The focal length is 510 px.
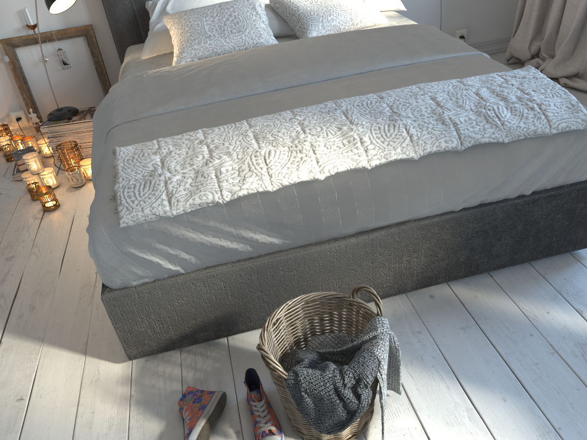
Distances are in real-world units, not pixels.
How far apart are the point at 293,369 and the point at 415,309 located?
0.67m

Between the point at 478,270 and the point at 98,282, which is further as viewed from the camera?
the point at 98,282

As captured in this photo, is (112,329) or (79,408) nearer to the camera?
(79,408)

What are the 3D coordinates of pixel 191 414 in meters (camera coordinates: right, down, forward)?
(-0.28, 0.51, 1.40)

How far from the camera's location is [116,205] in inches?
55.2

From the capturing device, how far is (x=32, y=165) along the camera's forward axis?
2.62m

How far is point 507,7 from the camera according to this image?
3.55 metres

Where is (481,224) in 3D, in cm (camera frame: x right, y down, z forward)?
(60, -1, 163)

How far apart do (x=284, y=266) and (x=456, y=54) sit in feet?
4.02

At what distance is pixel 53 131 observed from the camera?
289 cm

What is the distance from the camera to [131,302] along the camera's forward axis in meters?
1.48

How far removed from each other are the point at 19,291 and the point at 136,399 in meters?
0.84

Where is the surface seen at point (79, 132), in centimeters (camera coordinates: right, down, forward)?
(-122, -56, 290)

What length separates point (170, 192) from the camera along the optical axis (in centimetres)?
138

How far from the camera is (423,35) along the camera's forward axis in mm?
2285

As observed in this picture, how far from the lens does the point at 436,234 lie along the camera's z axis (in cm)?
161

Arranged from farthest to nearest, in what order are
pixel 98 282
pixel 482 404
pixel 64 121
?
pixel 64 121 → pixel 98 282 → pixel 482 404

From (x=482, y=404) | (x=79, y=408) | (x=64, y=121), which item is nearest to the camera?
(x=482, y=404)

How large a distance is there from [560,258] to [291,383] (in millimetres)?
1204

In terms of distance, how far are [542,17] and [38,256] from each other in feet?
10.3

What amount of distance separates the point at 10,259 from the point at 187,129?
109 cm

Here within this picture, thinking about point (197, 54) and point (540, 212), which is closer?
point (540, 212)

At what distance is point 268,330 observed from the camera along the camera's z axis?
1308mm
